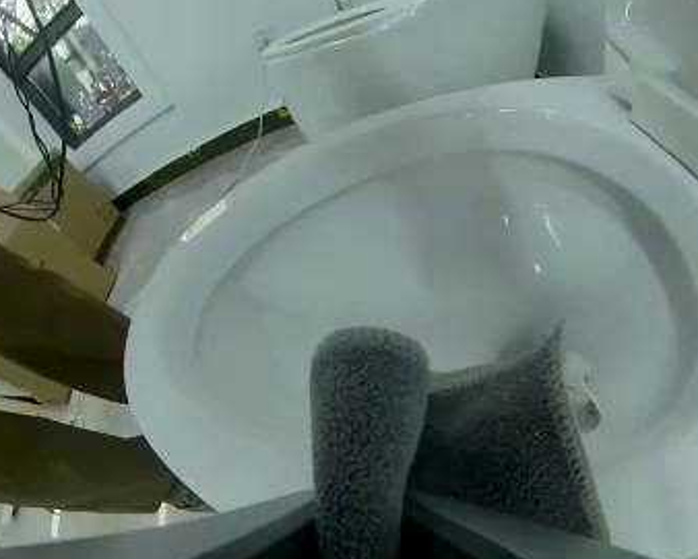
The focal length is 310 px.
**Question:** Which lies at a shorter distance from the camera: the spot at (x=585, y=188) or the grey cloth at (x=368, y=419)?
**Answer:** the grey cloth at (x=368, y=419)

**Question:** Please report the distance between the lens and the spot at (x=85, y=236). No need to be exact. Don't use digits.
**Answer:** one hundred thirty-three centimetres

**Question:** Tell me the distance from the viewpoint to the spot at (x=583, y=300). No need to be exact. Don't use digits.
**Answer:** twenty-nine centimetres

**Question:** What's the depth to the spot at (x=513, y=335)? No need to be exact. Don't use digits.
**Answer:** thirty-five centimetres

**Question:** For this image, determine the depth of the spot at (x=141, y=256). No need to be exact. Don't use digits.
**Answer:** one hundred twenty-one centimetres

**Question:** Does the spot at (x=471, y=298) appear closer to the camera than the spot at (x=85, y=246) in this picture? Yes or no?
**Answer:** yes

**Question:** If I drew a straight line from the grey cloth at (x=368, y=419) to the spot at (x=471, y=298), how long would it be? No need to be exact. Don't use digits.
**Answer:** thirty centimetres

